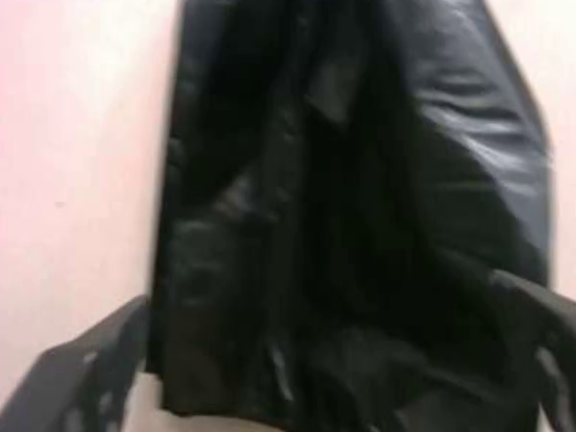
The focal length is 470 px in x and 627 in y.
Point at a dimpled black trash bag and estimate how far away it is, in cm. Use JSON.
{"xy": [357, 153], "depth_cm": 36.2}
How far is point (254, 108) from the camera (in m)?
0.380
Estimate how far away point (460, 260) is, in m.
0.328
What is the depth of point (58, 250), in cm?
51.8
